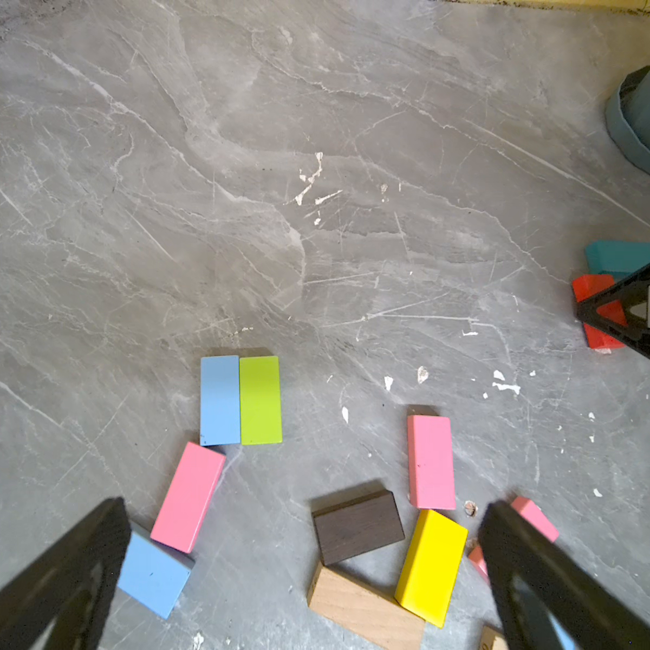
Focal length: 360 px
depth of the yellow block at (x=430, y=565)
Use millimetres. ~249 mm.
20 mm: is the yellow block at (x=430, y=565) wider than that? Yes or no? Yes.
Wider than 19 mm? I mean the pink block at (x=181, y=518). Yes or no? Yes.
